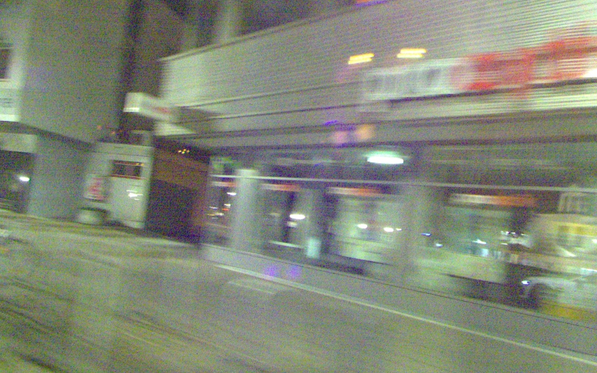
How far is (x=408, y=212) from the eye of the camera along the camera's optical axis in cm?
772

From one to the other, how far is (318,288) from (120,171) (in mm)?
12892

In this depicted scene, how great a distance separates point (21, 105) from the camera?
1554cm

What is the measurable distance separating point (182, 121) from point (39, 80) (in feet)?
30.4

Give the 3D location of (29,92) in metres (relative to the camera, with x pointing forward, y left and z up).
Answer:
(15.85, 9.77, 3.27)

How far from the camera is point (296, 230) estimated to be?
10.1 m

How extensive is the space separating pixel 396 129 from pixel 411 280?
8.37 ft

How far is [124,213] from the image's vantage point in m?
17.8

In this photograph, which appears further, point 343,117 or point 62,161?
point 62,161

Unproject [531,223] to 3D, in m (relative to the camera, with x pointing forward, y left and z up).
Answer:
(2.01, -1.10, -0.17)

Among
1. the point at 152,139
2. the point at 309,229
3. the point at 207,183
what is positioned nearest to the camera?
the point at 309,229

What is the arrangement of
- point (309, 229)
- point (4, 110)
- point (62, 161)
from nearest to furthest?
point (309, 229) < point (4, 110) < point (62, 161)

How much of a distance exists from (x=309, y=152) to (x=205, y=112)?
2.52 meters

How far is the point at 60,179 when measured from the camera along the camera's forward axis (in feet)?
57.4

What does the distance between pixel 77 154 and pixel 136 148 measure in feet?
8.54

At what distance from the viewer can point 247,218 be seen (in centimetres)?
1042

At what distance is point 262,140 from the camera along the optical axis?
967 centimetres

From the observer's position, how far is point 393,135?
7.58 metres

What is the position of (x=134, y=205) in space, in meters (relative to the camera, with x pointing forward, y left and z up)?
(17.68, 6.75, -0.79)

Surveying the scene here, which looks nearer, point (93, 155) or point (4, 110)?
point (4, 110)

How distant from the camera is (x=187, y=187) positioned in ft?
65.3

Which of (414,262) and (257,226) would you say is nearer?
(414,262)

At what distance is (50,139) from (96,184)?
237cm
